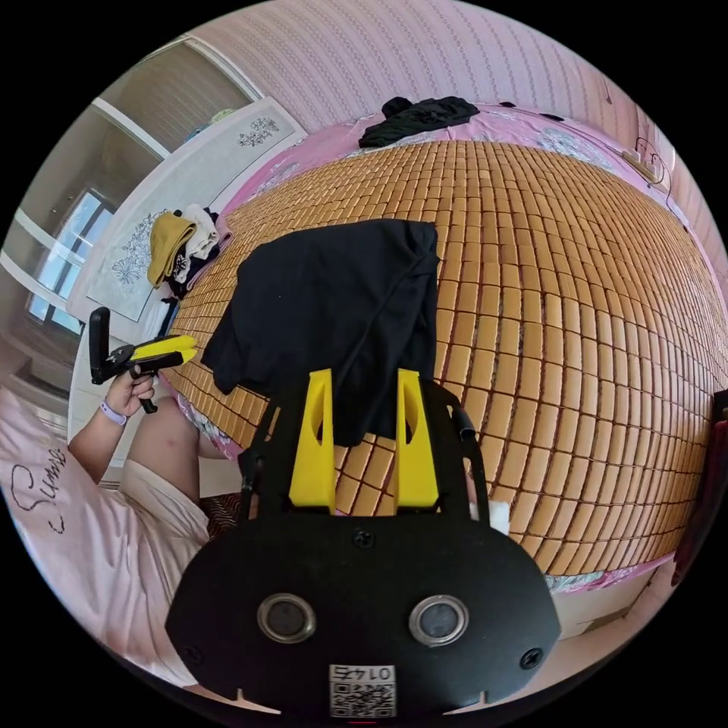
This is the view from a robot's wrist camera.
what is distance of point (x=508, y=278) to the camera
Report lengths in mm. The camera's distance to point (x=508, y=278) comes out to 211 mm.
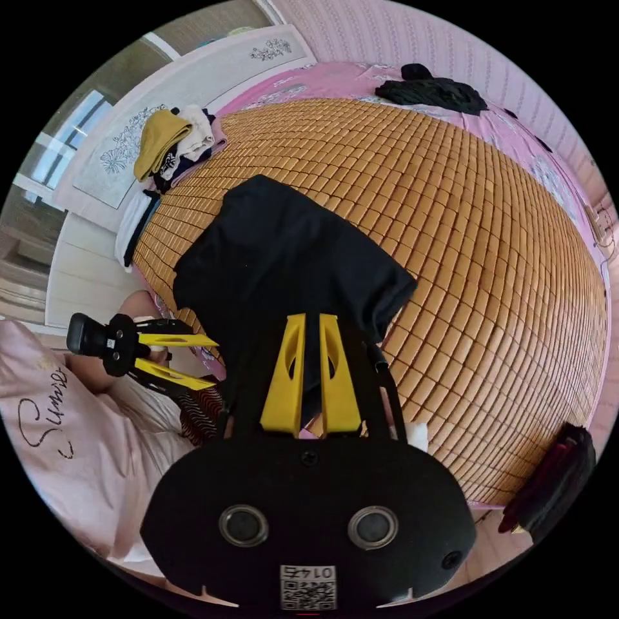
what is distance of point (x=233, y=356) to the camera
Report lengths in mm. The camera's distance to point (x=233, y=356) comes out to 289 mm.
